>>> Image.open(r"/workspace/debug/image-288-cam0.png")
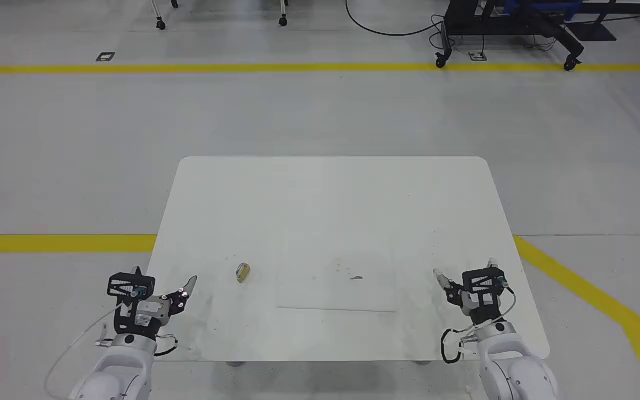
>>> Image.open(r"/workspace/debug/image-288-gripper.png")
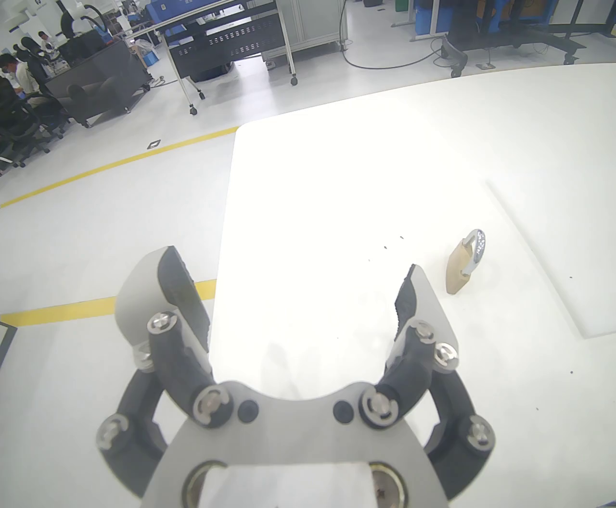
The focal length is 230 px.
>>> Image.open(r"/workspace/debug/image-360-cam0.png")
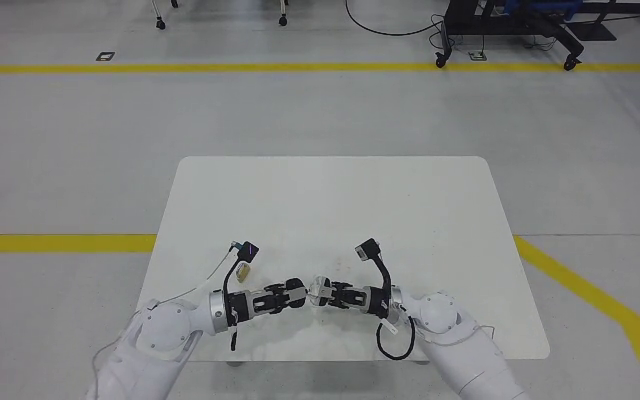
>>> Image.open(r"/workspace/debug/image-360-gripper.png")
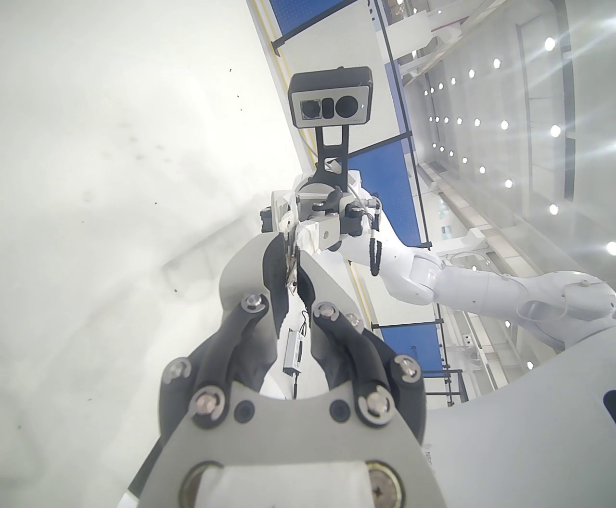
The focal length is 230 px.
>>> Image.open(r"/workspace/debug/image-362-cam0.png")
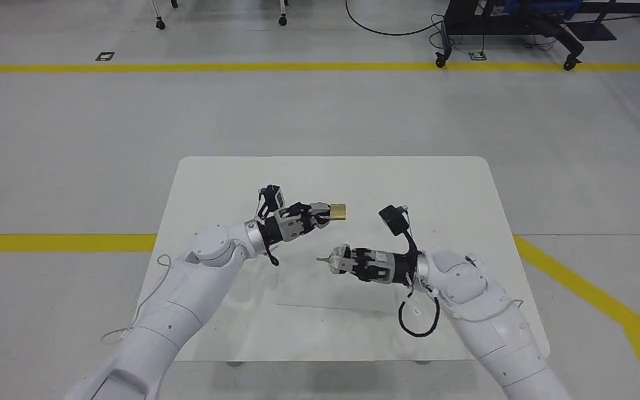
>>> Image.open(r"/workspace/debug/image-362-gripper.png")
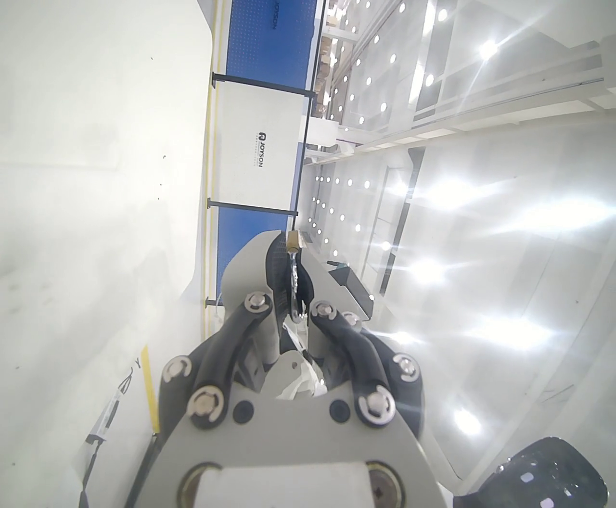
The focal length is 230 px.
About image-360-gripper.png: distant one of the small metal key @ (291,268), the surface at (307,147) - the surface at (307,147)
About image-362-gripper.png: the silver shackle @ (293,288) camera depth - 12 centimeters
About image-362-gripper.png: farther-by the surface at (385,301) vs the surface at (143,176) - 536 centimeters
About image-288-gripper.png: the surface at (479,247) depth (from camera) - 18 centimeters
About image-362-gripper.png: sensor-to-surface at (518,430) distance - 330 centimeters
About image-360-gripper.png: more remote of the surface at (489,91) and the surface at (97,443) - the surface at (489,91)
